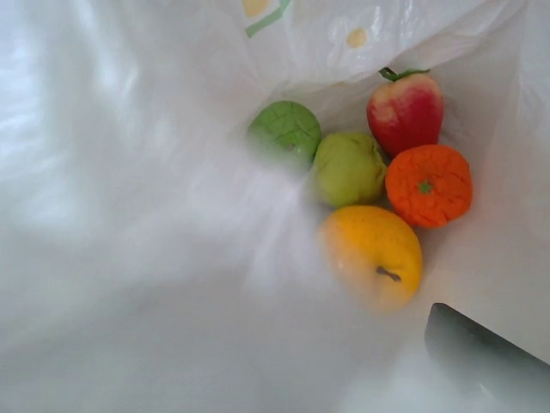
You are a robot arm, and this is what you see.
depth from camera for the spot at pixel (502, 231)
Answer in mm.
Answer: 238
Which lies at the greater depth: the spot at pixel (484, 91) or the spot at pixel (415, 268)?
Answer: spot at pixel (484, 91)
Give me the direct distance from the spot at pixel (380, 194) to the spot at pixel (415, 268). Answer in mm.
Answer: 64
The spot at pixel (380, 194) — depth, in mm?
Answer: 259
What's the camera depth reading for the spot at pixel (454, 284), in mm?
Answer: 244
